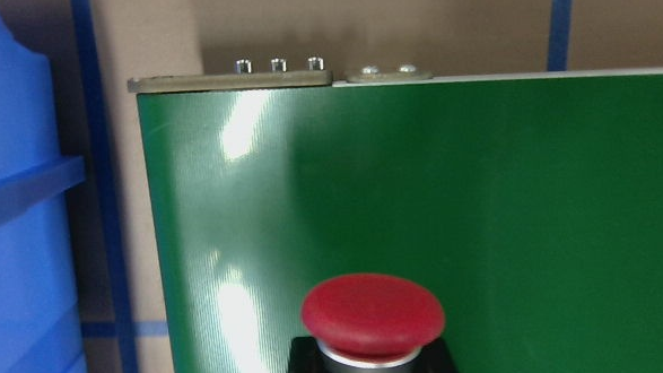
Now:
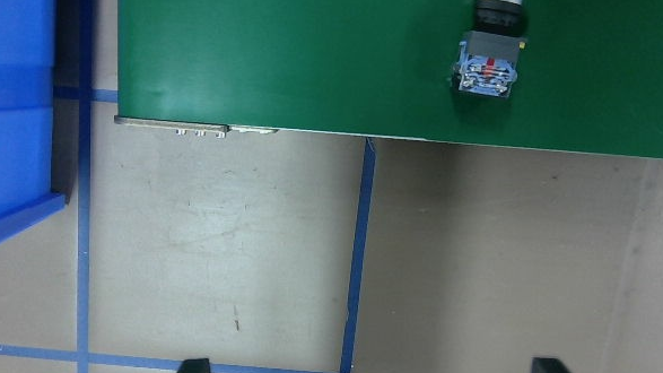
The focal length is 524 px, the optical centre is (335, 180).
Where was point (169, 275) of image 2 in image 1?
out of view
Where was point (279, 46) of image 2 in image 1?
hidden
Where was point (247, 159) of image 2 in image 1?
out of view
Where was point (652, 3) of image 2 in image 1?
out of view
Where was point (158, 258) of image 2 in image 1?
out of view
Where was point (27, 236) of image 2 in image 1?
out of view
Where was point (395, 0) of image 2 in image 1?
[609, 215]
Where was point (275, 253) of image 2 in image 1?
out of view
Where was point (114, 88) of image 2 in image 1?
[164, 319]
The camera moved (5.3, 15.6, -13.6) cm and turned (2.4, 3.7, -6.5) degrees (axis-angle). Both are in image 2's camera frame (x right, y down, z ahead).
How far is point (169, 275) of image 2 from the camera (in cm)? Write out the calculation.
Match in image 1: out of view, so can't triangulate
Depth ≈ 46.5 cm
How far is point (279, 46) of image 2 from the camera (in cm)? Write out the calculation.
Match in image 1: hidden, so can't triangulate
Depth ≈ 35.8 cm
